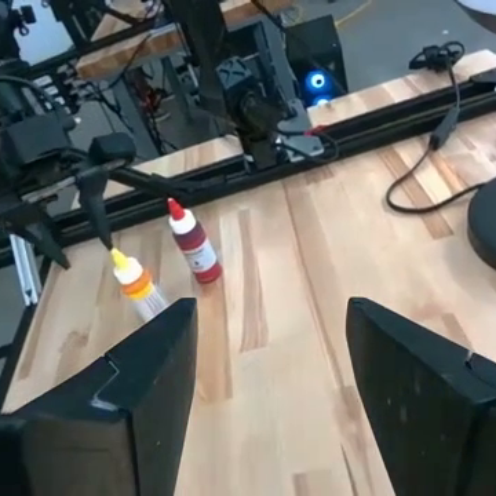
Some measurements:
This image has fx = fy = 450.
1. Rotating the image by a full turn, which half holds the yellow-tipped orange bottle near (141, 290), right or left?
left
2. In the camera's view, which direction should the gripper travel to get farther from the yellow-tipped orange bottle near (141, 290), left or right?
right
